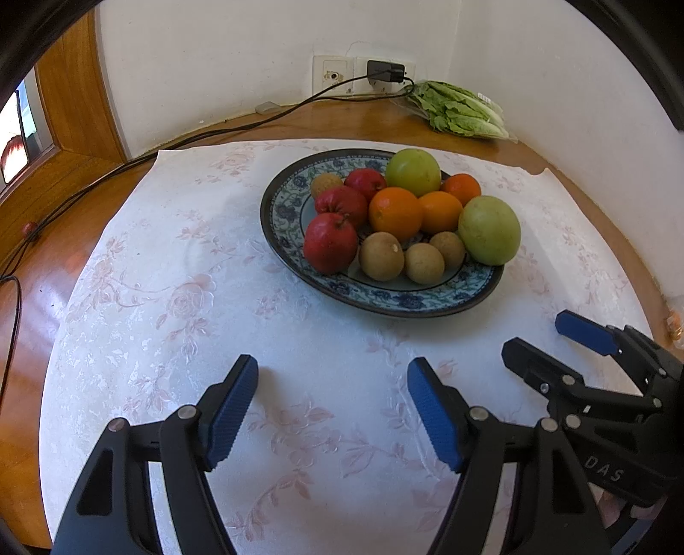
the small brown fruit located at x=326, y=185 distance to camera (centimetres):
17
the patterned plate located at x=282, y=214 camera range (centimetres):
17
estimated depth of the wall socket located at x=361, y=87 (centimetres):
40
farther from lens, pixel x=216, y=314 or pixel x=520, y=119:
pixel x=520, y=119
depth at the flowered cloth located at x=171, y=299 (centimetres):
14
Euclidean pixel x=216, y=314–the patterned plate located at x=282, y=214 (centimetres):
8
